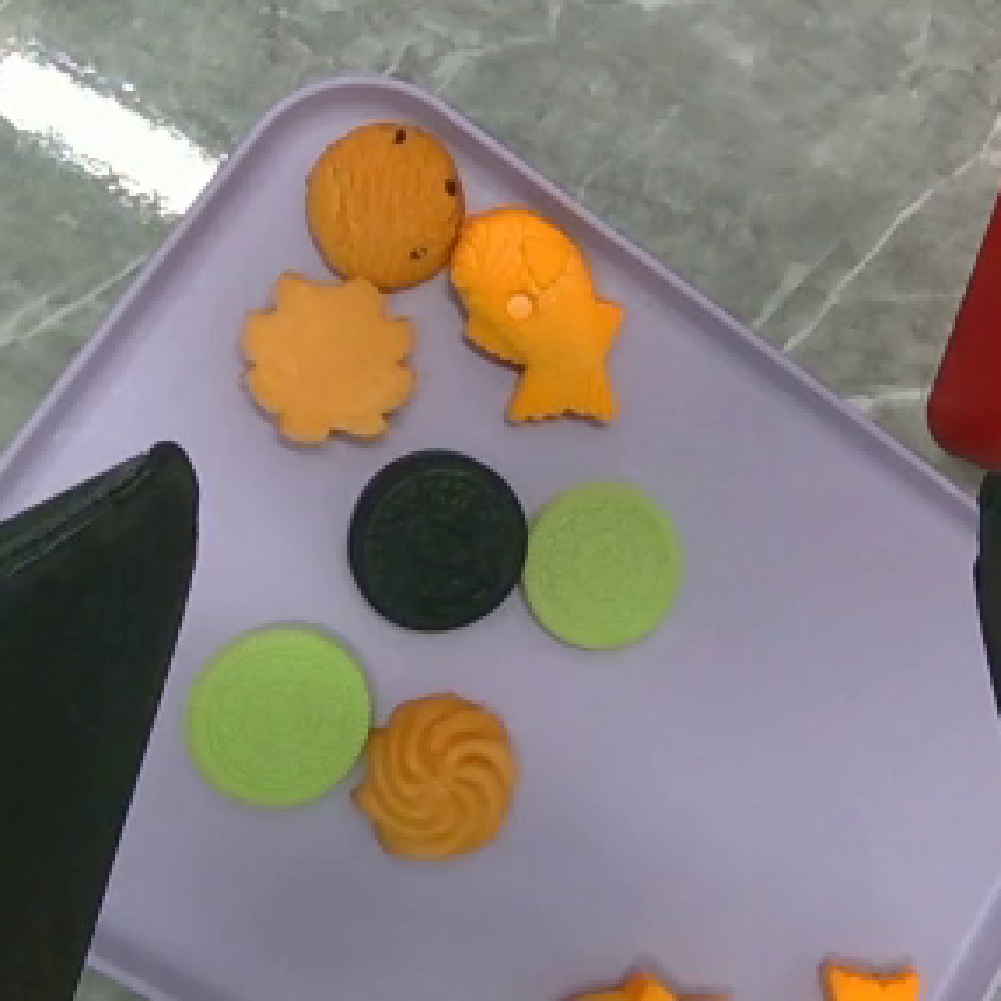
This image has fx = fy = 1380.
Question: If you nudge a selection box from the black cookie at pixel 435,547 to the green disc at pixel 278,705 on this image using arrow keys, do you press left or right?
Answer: Left.

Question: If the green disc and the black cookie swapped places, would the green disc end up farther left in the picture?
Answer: No.

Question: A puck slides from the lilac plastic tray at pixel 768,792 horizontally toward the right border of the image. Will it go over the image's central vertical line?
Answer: No.

